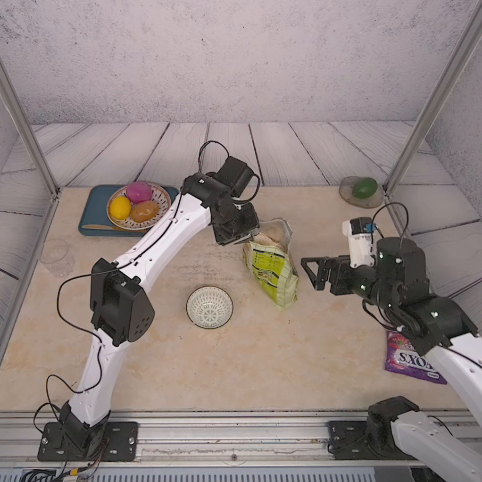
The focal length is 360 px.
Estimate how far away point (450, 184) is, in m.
0.981
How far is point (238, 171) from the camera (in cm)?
68.5
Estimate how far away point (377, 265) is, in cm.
58.3
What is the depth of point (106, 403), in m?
0.656
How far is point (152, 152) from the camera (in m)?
1.159
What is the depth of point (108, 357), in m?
0.585
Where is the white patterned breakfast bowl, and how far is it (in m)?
(208, 307), 0.940 m
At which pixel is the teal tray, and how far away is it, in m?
(94, 211), 1.160 m
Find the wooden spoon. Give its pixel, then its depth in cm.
(87, 226), 112.9 cm
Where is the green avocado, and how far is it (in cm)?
(365, 187), 118.1 cm
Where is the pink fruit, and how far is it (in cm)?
(140, 191), 113.5 cm
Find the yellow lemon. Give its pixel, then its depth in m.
(120, 207), 1.112 m
